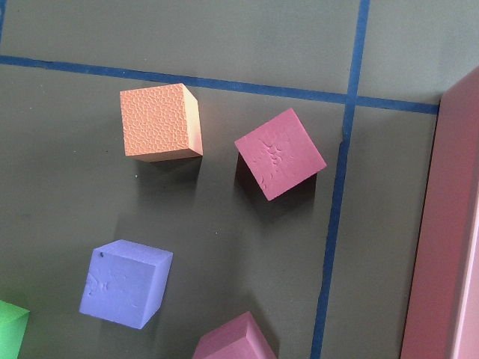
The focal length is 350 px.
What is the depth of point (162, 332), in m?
0.37
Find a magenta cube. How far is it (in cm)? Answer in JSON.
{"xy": [278, 151], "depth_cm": 30.4}
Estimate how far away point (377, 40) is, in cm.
35.5
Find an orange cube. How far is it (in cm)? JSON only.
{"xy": [160, 116], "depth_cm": 31.2}
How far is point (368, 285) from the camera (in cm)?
35.0
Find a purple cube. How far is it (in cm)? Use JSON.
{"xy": [127, 277], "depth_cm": 31.2}
